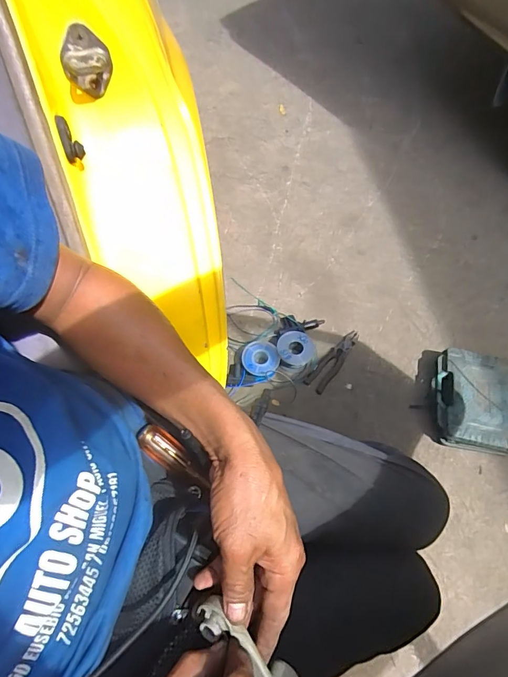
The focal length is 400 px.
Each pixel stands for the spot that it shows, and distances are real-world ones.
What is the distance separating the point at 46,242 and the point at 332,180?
4.159ft

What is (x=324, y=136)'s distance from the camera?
1.512m

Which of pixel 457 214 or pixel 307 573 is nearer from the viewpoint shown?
pixel 307 573

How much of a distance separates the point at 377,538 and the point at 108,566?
31.6 centimetres

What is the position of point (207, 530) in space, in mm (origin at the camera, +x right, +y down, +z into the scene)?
(-42, 172, 361)

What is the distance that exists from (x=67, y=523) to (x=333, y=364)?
87.3 cm

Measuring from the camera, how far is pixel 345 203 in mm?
1369

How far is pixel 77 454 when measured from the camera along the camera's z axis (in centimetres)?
30.8

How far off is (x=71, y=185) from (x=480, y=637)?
0.733m

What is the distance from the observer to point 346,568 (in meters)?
0.463

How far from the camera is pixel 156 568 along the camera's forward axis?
32.9 cm

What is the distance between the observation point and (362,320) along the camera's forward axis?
3.733ft

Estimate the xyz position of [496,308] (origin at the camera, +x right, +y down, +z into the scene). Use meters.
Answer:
(0.700, -0.087, 1.161)

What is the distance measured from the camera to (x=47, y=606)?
26.2 centimetres

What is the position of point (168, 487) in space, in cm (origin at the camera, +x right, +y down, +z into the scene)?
(-8.4, 14.6, 39.5)

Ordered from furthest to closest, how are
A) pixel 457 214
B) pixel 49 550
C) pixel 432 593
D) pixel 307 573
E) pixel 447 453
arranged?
pixel 457 214, pixel 447 453, pixel 432 593, pixel 307 573, pixel 49 550

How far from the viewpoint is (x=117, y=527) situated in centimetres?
33.3

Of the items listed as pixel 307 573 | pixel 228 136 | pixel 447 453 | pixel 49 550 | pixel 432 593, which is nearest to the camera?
pixel 49 550

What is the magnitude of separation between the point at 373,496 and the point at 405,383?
0.645 m

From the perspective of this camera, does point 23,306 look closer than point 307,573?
Yes

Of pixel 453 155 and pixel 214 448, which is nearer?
pixel 214 448

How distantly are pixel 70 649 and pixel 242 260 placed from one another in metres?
1.071

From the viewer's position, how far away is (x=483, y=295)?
1.174 m
